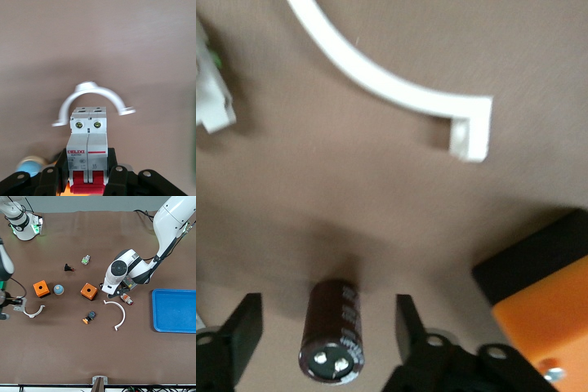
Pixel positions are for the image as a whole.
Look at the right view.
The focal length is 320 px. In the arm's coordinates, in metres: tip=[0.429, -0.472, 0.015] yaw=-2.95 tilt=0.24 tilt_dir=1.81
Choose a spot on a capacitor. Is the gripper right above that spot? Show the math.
Capacitor: at (332, 331)
Spot straight below the gripper: (327, 319)
Gap right in the picture ≈ 0.003 m
Gap up in the picture ≈ 0.010 m (as if seen from straight overhead; perspective puts the point's pixel below the landing spot)
Picture right, in the arm's axes = (cos(yaw), sin(yaw)) = (cos(-2.95), sin(-2.95)) = (-0.982, -0.190)
Picture up, in the arm's axes = (-sin(yaw), cos(yaw)) = (0.190, -0.982)
Move = gap right × picture right + gap up × picture up = 0.003 × (-0.982, -0.190) + 0.010 × (0.190, -0.982) = (-0.001, -0.010) m
New position = tip + move = (0.429, -0.472) + (-0.001, -0.010) = (0.428, -0.482) m
Length of the move = √((-0.001)² + (-0.010)²) = 0.010 m
Lined up (within 0.02 m)? 0.010 < 0.02, so yes
